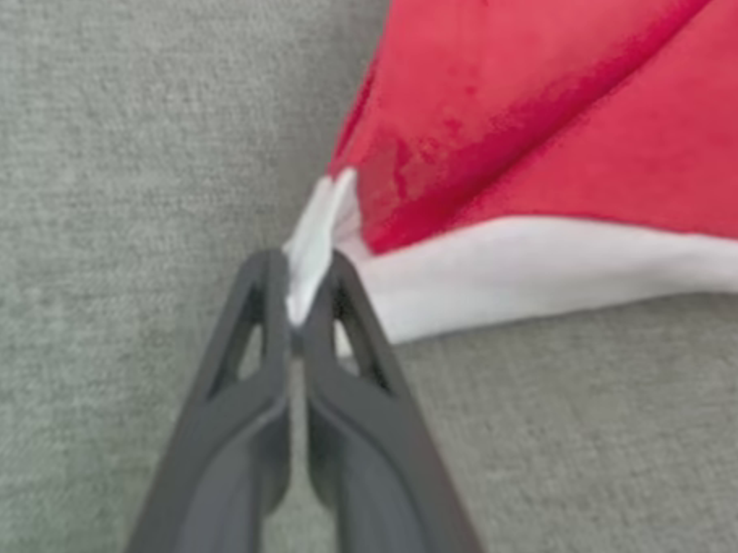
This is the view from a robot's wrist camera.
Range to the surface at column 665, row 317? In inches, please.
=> ~6.1 inches
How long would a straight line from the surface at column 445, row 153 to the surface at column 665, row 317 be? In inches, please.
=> ~2.1 inches
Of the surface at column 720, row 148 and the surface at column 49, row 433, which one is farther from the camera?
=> the surface at column 720, row 148
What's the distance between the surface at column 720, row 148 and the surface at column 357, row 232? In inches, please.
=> ~2.9 inches
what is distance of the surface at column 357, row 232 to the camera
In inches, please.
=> ~4.9 inches
